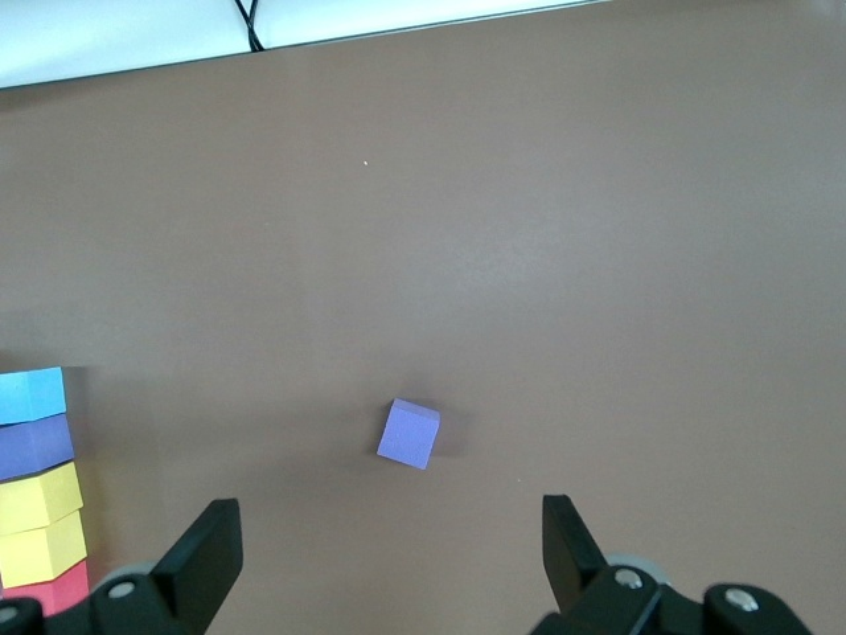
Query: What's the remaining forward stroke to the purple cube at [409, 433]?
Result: 16.7 in
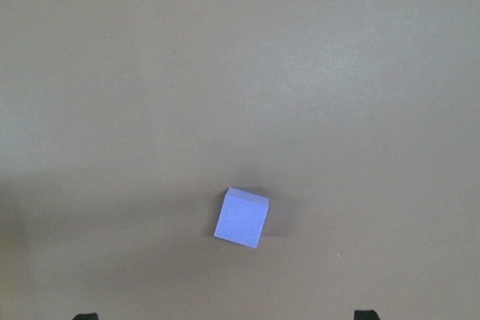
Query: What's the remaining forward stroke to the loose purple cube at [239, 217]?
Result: 15.9 in
